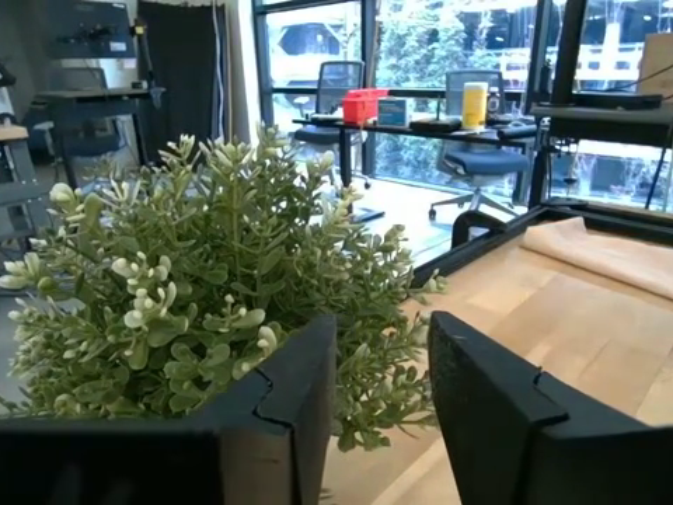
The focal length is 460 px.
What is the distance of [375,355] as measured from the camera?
187 mm

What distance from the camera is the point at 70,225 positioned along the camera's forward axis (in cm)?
16.2

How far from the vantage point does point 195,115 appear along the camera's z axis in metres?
4.531

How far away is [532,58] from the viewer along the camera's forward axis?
3.402m

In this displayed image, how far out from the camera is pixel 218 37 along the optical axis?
15.436 feet

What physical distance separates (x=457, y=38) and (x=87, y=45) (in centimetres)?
279.9

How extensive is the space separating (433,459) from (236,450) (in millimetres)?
311

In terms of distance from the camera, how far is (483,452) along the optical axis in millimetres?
77

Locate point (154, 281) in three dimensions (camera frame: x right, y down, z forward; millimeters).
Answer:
(-59, 9, 148)

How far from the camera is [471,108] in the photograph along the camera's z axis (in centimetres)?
239.9

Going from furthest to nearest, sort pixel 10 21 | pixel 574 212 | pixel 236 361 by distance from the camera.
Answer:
pixel 10 21 → pixel 574 212 → pixel 236 361

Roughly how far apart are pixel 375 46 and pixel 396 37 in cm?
24.0

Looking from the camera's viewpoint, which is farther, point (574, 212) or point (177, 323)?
point (574, 212)

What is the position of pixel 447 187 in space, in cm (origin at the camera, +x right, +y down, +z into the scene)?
(99.9, -58.2, 405.4)

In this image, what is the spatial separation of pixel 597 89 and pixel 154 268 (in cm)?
128.1

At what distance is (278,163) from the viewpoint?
7.42 inches

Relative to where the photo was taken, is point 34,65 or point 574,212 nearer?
point 574,212

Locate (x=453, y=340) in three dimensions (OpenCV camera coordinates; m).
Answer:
(0.023, 0.017, 0.090)

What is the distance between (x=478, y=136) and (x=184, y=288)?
2.223m

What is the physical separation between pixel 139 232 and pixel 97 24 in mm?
3618

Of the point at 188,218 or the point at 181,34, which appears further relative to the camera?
the point at 181,34

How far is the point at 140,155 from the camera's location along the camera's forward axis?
157.85 inches

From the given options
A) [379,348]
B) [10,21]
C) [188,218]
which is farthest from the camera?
[10,21]
